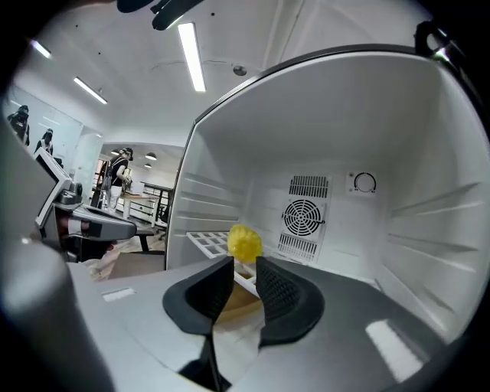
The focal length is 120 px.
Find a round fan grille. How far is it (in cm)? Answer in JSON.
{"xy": [302, 215], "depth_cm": 23.9}
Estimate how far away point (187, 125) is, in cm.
259.4
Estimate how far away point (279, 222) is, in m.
0.278
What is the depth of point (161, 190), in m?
2.672
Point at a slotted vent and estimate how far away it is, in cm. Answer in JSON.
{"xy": [303, 185], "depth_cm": 25.4}
